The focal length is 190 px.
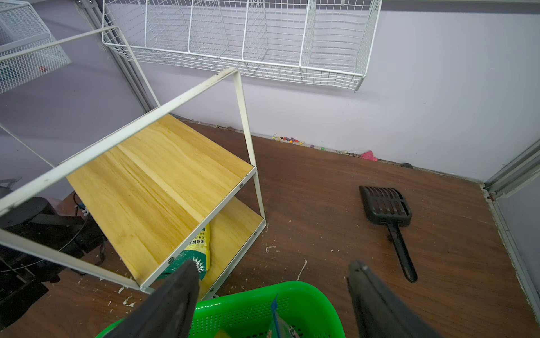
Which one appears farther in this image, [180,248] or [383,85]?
[383,85]

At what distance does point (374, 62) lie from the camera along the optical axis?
1.456 feet

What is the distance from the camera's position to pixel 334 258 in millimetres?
419

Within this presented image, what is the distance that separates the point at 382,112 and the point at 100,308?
0.766 meters

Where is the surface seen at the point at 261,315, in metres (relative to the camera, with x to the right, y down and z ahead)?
(-0.017, 0.238, 0.321)

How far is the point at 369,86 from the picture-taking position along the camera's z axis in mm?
481

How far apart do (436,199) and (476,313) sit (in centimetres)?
23.5

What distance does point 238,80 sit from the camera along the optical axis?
23.4 cm

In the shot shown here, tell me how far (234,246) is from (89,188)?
269 millimetres

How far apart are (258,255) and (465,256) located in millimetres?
454

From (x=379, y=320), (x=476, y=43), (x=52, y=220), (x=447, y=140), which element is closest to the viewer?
(x=379, y=320)

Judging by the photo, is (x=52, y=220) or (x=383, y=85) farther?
(x=383, y=85)

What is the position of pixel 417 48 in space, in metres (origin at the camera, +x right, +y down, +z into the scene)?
(0.310, -0.229, 0.402)

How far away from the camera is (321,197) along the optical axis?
20.34 inches

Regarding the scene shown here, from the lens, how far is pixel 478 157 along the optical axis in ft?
1.677

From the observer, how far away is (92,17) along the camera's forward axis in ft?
1.834

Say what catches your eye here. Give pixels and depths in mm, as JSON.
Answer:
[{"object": "green basket", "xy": [292, 286], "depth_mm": 304}]

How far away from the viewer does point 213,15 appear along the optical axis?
0.479 metres
